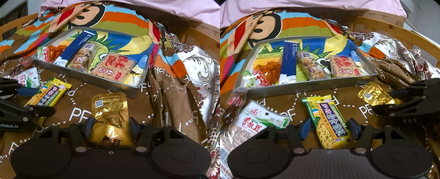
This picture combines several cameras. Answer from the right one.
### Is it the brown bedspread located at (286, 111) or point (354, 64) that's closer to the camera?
brown bedspread located at (286, 111)

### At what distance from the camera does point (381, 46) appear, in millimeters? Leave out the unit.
364

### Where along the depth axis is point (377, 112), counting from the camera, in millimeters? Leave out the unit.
179

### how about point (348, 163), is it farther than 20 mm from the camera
Yes

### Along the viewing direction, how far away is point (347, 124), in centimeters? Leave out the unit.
14.9

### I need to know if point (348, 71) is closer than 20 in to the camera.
Yes

